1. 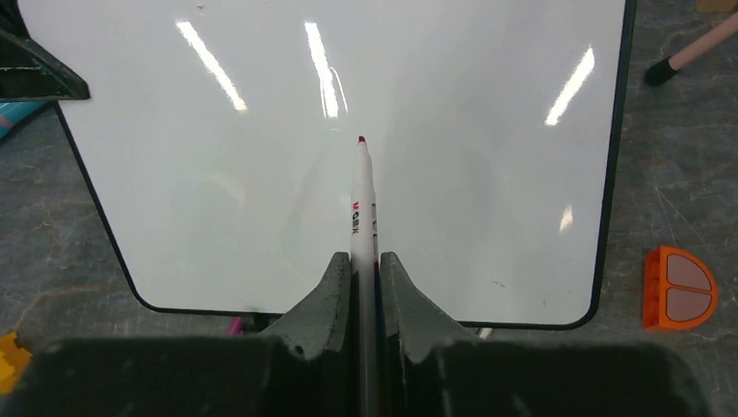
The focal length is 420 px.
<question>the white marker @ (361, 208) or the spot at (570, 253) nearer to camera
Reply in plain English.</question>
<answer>The nearer one is the white marker @ (361, 208).</answer>
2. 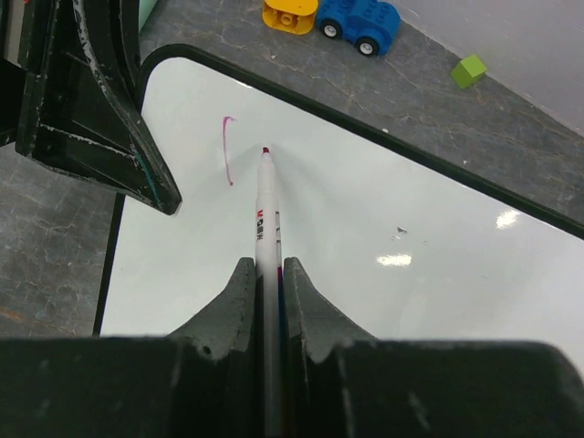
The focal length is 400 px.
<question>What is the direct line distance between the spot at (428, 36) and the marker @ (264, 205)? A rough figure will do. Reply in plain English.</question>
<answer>That's roughly 444 mm.</answer>
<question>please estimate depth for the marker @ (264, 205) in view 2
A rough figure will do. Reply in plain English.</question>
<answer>That's 164 mm.</answer>
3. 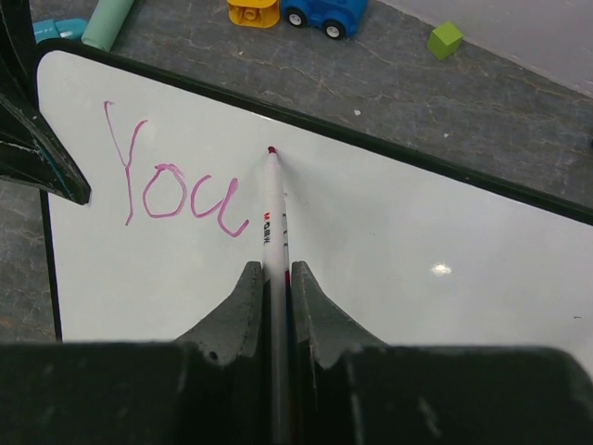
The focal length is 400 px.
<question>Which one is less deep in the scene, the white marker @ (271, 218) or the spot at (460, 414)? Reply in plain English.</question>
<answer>The spot at (460, 414) is closer to the camera.</answer>
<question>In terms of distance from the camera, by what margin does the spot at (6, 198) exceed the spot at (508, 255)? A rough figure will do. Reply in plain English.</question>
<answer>That's about 245 mm.</answer>
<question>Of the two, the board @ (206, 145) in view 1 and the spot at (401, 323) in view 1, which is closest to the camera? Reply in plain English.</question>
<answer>The spot at (401, 323) in view 1, it seems.</answer>
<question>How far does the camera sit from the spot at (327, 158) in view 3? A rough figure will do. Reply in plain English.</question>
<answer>It's about 184 mm away.</answer>
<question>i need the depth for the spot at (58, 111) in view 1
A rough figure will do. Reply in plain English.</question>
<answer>Looks like 337 mm.</answer>
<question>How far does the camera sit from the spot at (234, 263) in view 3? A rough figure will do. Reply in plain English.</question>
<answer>Approximately 227 mm.</answer>
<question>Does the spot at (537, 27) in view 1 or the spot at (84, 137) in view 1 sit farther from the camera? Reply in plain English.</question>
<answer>Farther: the spot at (84, 137) in view 1</answer>
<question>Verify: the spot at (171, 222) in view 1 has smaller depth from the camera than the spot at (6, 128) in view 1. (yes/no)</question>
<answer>yes</answer>
